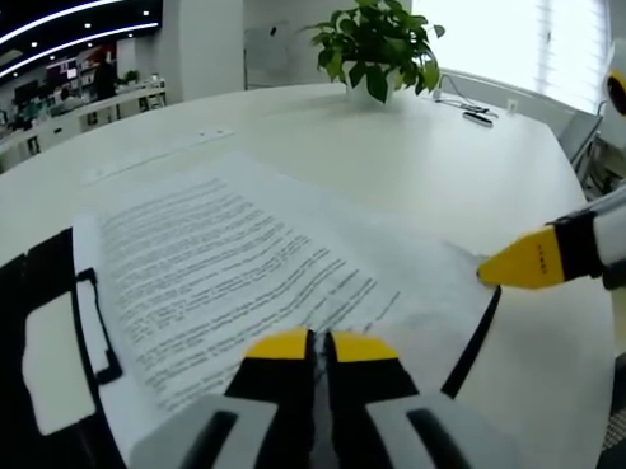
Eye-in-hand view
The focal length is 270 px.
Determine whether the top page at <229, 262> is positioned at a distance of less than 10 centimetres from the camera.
no

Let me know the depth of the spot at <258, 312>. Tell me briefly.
That's 13.4 centimetres.

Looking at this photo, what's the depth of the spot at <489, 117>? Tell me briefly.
Depth: 77.1 centimetres.

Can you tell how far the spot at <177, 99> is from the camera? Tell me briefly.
The camera is 220.8 centimetres from the spot at <177, 99>.

